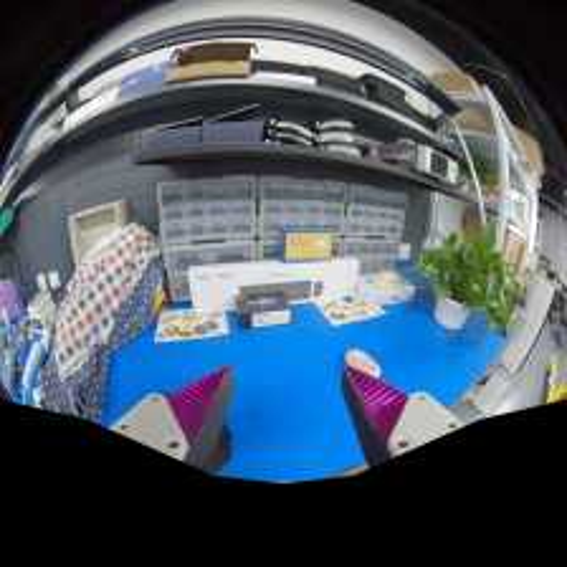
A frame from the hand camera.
- How far off is the green plant at (472, 274) from whoever took this picture, in centimeters?
- 47.9 cm.
- The patterned cloth at (97, 299) — depth, in centimeters?
- 39.7 cm.
- Quick one: depth of the surface at (322, 444), in centimeters?
- 30.0 cm.
- What's the distance to the surface at (279, 163) from the camera position, in centimeters?
- 71.0 cm.
- Distance of the blue table at (284, 380) from camera < 60 cm?
- Yes.
- What distance separates the green plant at (472, 274) from the patterned cloth at (97, 299), in centimeters?
- 103.2 cm.
- Estimate the camera's range to the yellow label at (310, 246). (Unit: centimeters)
- 63.9 cm.
